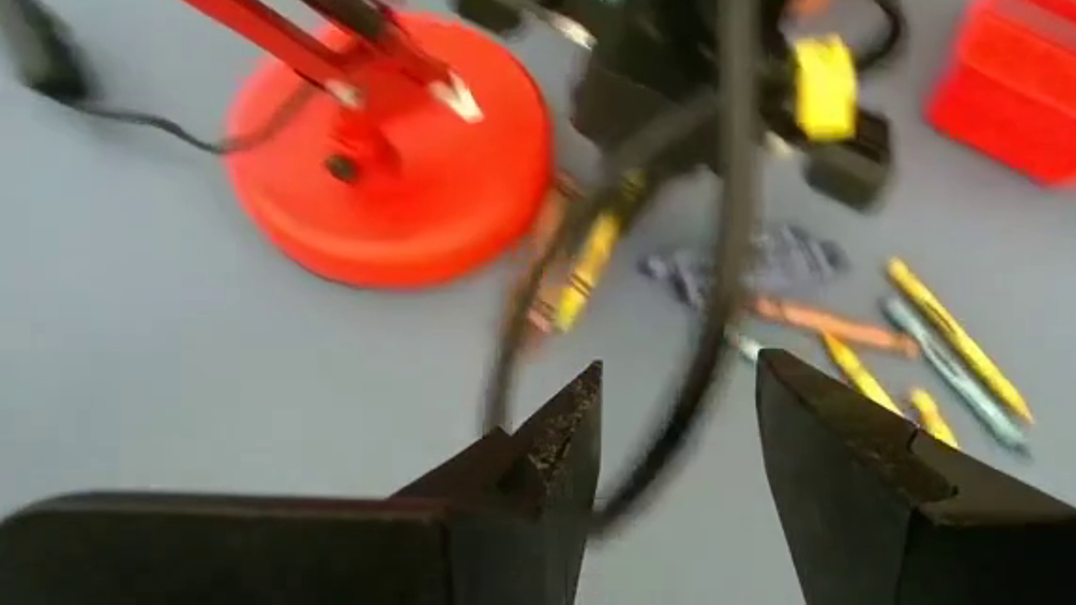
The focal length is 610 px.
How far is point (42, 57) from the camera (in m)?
0.268
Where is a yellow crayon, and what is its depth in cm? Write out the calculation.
Position in the image: (901, 276)
Edges: (889, 261), (1031, 420)
Apparent size = sqrt((1031 - 889)^2 + (420 - 261)^2) = 213 px
True size ≈ 9.8 cm
Distance = focal length * true size / apparent size = 610 * 9.8 / 213 = 28.1 cm
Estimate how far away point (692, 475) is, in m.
0.254
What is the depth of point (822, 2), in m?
0.406
